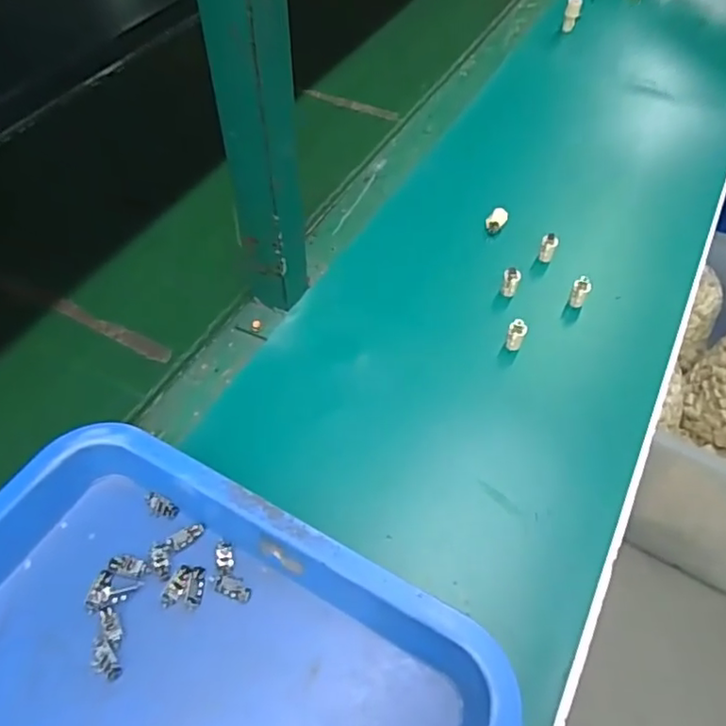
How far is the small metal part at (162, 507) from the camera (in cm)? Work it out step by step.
Edge pixels: (145, 498), (178, 514)
True size ≈ 2.5 cm
Size in the image = √((178 − 145)² + (514 − 498)²) = 37 px
Focal length ≈ 600 px
Distance = focal length × true size / size in the image = 600 × 2.5 / 37 = 40.5 cm
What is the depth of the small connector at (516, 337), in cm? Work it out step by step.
Edge pixels: (520, 318), (509, 352)
True size ≈ 2.9 cm
Size in the image = √((520 − 509)² + (352 − 318)²) = 36 px
Distance = focal length × true size / size in the image = 600 × 2.9 / 36 = 48.3 cm
